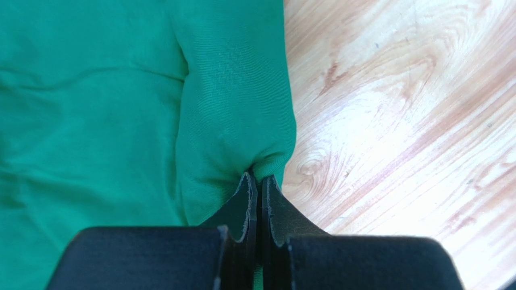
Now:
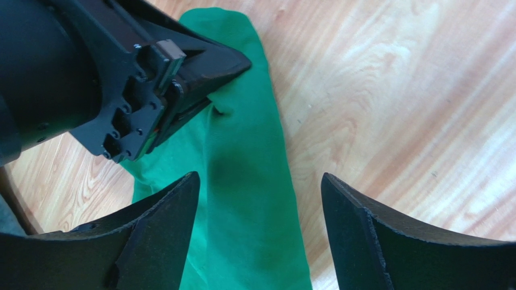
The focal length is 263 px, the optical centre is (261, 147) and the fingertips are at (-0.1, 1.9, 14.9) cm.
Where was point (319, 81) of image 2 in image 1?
[410, 5]
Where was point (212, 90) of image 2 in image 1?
out of view
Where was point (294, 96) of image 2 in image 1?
[378, 14]
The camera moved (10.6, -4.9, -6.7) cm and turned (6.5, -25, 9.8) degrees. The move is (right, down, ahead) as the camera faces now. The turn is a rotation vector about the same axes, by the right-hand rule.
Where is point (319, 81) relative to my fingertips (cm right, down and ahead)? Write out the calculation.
Match in image 1: (410, 5)
Lens distortion: small
Corrected for the turn = (410, 5) rotated by (-6.5, 25, -9.8) degrees = (564, -51)
Disparity in x = 564 - 319 = 245 px
Pixels from centre = 564 - 261 = 303 px
Depth = (focal length * move right - pixels from centre * move ahead) / disparity = (263 * 10.6 - 303 * (-6.7)) / 245 = (2787.8 - (-2030.1)) / 245 = 4817.9 / 245 = 19.7 cm
Right of the camera = (x - centre x) * depth / focal length = (319 - 261) * 19.7 / 263 = 4.3 cm
Down from the camera = (y - centre y) * depth / focal length = (81 - 147) * 19.7 / 263 = -4.9 cm
From the fingertips = (right, down, depth) - fingertips = (4.3, -4.9, 19.7) - (-0.1, 1.9, 14.9) = (4.4, -6.8, 4.8) cm
Between the fingers? no
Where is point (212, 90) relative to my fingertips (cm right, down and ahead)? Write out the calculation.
Match in image 1: out of view, so can't triangulate
Depth ≈ 15.6 cm
Right of the camera = (x - centre x) * depth / focal length = (212 - 261) * 15.6 / 263 = -2.9 cm
Down from the camera = (y - centre y) * depth / focal length = (90 - 147) * 15.6 / 263 = -3.4 cm
From the fingertips = (right, down, depth) - fingertips = (-2.9, -3.4, 15.6) - (-0.1, 1.9, 14.9) = (-2.8, -5.3, 0.7) cm
Between the fingers? no
